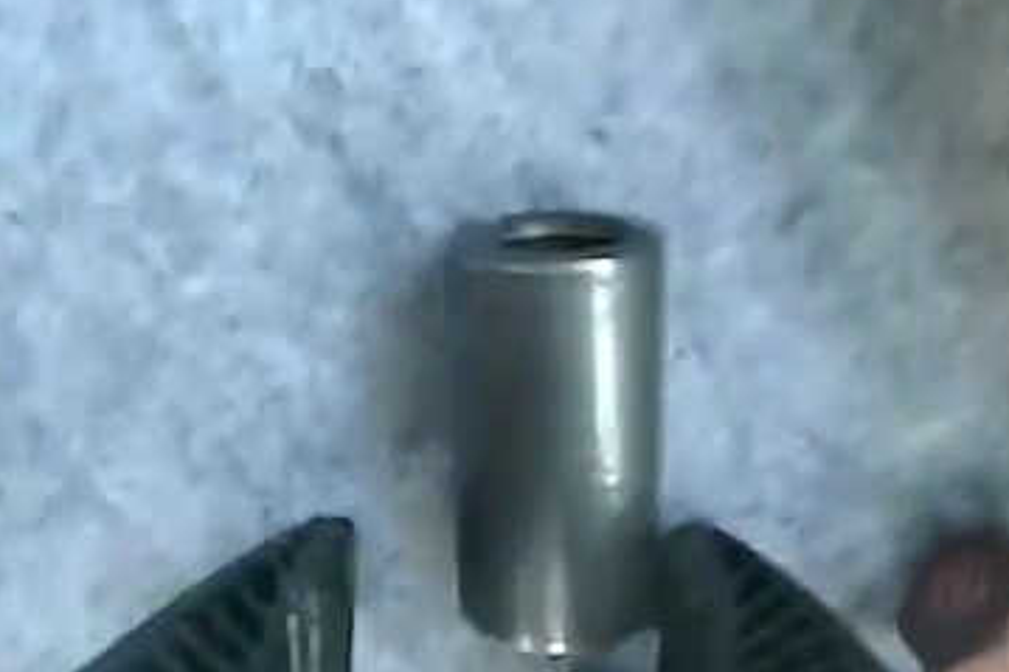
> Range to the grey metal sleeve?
9.9 cm
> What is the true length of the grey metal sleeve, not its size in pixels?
3.7 cm
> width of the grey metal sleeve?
1.7 cm
